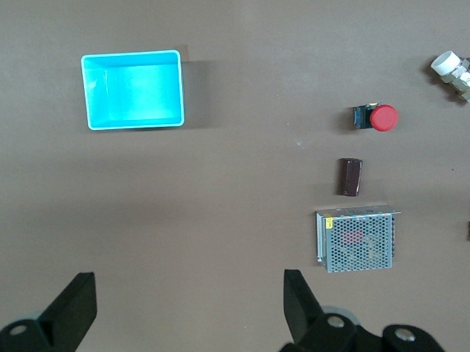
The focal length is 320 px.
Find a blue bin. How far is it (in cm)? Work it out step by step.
Pixel: (132, 89)
Edge pixels: (85, 93), (182, 87)
Apparent size = √((182 - 85)² + (93 - 87)²) = 97 px
Physical size ≈ 15.2 cm
Depth = focal length × physical size / apparent size = 320 × 15.2 / 97 = 50.1 cm
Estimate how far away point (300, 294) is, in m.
0.125
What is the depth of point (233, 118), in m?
0.536
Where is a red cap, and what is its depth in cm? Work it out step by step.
Pixel: (383, 117)
Edge pixels: (374, 128), (394, 108)
Apparent size = √((394 - 374)² + (128 - 108)²) = 28 px
Physical size ≈ 4.0 cm
Depth = focal length × physical size / apparent size = 320 × 4.0 / 28 = 45.7 cm
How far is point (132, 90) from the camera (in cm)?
53.3
